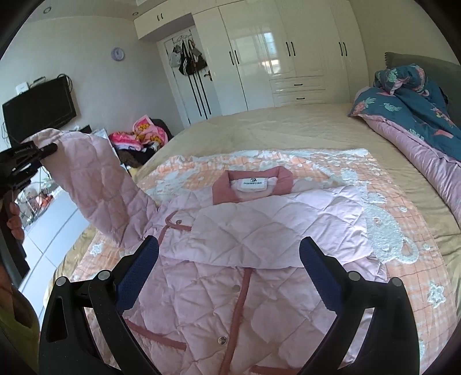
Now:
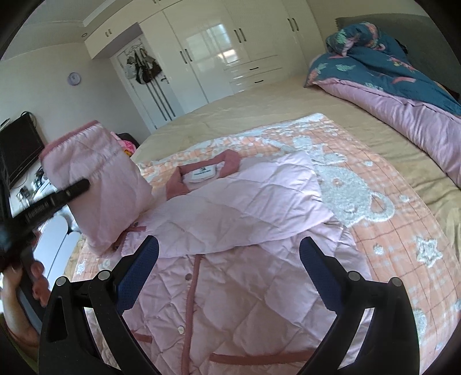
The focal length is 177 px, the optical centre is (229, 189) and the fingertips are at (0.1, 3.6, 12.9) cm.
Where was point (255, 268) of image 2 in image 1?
[306, 290]
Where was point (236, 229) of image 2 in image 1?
[294, 251]
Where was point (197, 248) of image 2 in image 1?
[252, 261]
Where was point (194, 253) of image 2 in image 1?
[245, 266]
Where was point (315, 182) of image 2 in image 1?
[364, 219]
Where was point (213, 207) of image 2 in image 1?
[270, 224]
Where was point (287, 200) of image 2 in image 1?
[342, 231]
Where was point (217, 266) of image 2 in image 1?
[269, 282]
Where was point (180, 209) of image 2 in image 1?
[233, 218]
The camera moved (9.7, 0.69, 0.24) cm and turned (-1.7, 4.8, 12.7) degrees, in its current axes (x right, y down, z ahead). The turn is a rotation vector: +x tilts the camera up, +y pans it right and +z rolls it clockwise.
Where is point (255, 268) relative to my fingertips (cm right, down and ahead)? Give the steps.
Match in image 1: (306, 290)
Lens distortion: too large to triangulate
Depth by eye ≈ 24.5 cm
Right of the camera ≈ 3.9 cm
Down from the camera ≈ 11.9 cm
Offset = (right, down, depth) - fingertips = (3.9, 11.9, 24.5) - (0.1, 3.6, 12.9) = (3.8, 8.3, 11.6) cm
Between the fingers? no
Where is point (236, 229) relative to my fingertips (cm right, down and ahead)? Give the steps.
Match in image 1: (294, 251)
Lens distortion: too large to triangulate
Depth by eye ≈ 28.4 cm
Right of the camera ≈ 1.1 cm
Down from the camera ≈ 6.6 cm
Offset = (right, down, depth) - fingertips = (1.1, 6.6, 28.4) - (0.1, 3.6, 12.9) = (1.0, 3.0, 15.5) cm
Between the fingers? no
